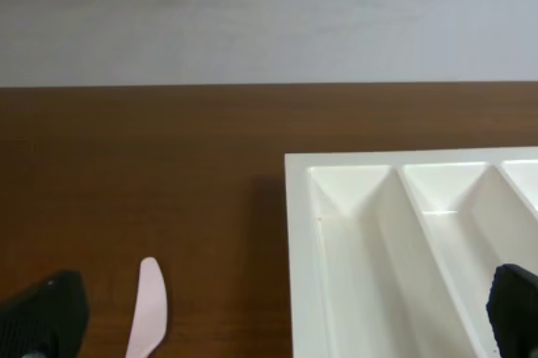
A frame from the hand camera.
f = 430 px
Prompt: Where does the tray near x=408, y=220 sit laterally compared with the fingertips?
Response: 87mm right, approximately.

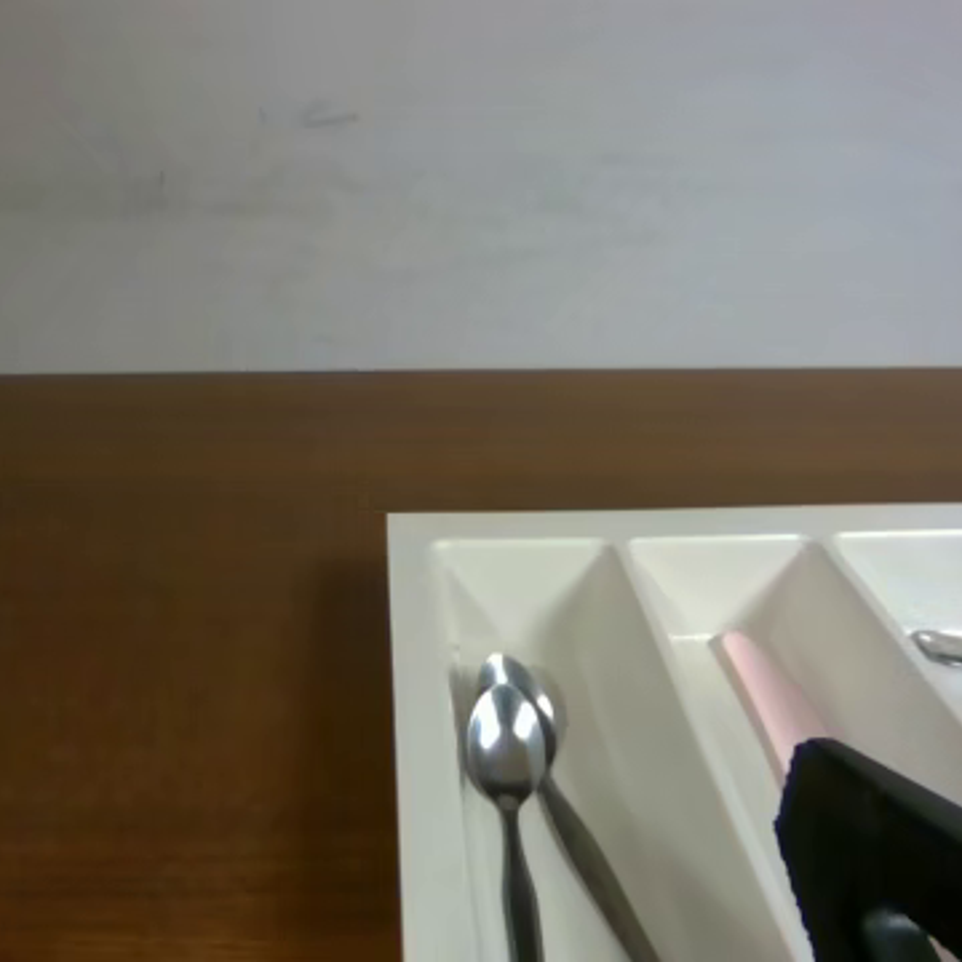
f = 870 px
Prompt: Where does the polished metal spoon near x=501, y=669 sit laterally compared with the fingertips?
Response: 45mm right, approximately.

